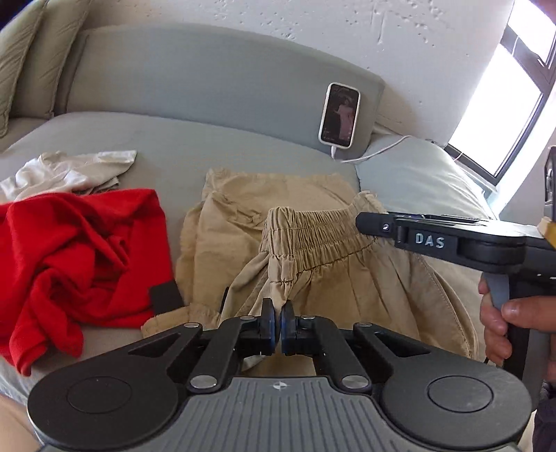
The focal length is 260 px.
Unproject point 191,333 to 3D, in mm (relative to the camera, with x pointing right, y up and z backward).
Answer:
(-32, -32, -86)

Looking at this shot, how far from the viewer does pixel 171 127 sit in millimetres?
481

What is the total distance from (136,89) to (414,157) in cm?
72.2

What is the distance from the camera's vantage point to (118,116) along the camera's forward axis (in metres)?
0.47

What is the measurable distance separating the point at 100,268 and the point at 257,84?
54.3 centimetres

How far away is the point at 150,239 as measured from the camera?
245 millimetres

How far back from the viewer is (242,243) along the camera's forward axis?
0.842 ft

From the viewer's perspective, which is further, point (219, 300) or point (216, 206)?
point (216, 206)

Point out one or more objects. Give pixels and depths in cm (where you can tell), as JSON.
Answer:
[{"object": "red garment", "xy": [80, 257], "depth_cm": 15.3}, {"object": "tan shorts", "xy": [323, 264]}]

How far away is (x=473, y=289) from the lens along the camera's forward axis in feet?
0.96

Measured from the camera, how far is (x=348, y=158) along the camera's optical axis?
0.59 m

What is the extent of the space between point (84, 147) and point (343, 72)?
0.60 m

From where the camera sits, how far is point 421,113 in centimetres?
67.4

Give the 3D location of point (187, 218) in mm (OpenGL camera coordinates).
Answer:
(-107, 30, -283)

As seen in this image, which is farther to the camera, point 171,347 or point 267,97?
point 267,97

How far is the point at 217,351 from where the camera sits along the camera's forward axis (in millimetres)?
74

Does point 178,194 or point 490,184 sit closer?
point 178,194

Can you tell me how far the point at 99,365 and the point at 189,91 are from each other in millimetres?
641
